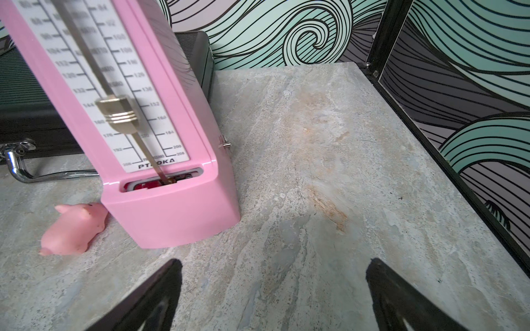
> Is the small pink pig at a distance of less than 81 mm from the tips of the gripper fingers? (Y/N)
N
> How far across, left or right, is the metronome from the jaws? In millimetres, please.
Looks like 89 mm to the left.
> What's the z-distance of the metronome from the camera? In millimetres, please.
The metronome sits about 150 mm away.
